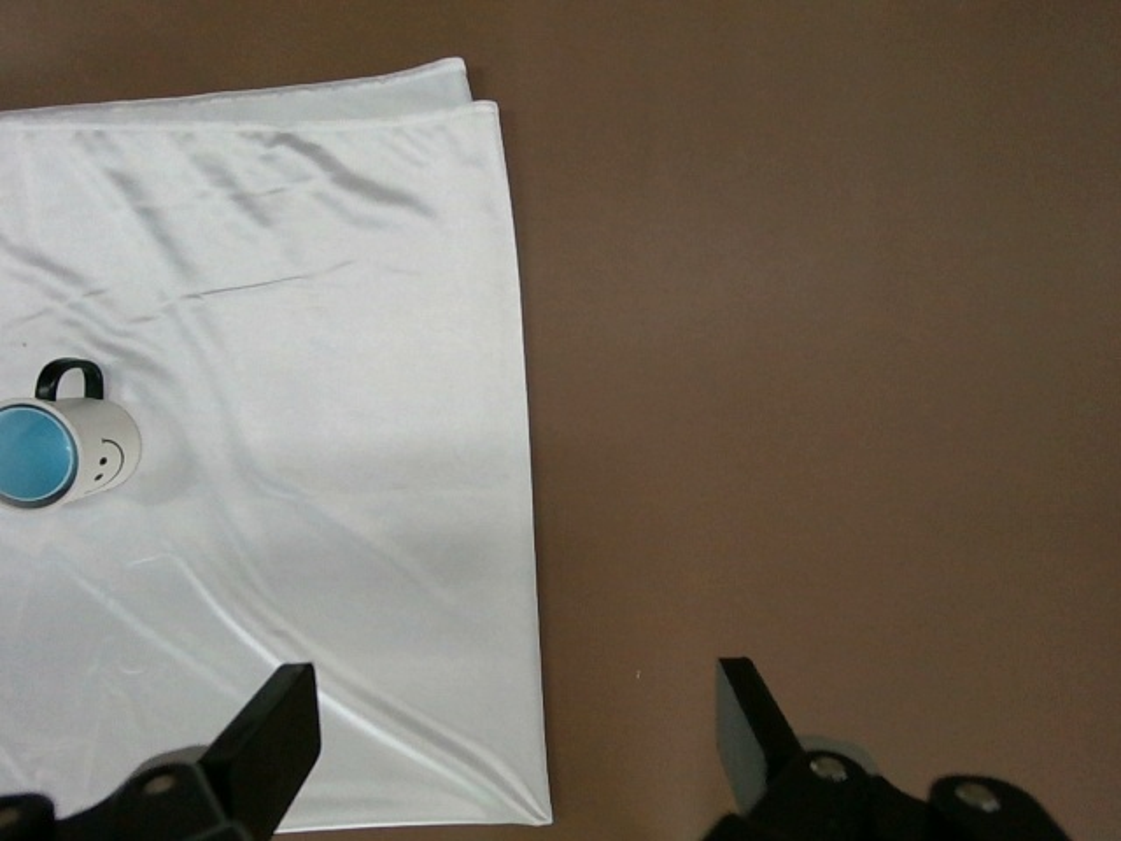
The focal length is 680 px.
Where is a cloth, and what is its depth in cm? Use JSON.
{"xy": [317, 351], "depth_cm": 61.8}
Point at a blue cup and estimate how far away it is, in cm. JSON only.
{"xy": [35, 452], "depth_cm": 54.1}
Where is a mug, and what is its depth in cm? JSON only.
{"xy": [111, 459], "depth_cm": 58.6}
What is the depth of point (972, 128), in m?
0.589
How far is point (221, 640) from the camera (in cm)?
65.0
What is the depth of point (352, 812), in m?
0.667
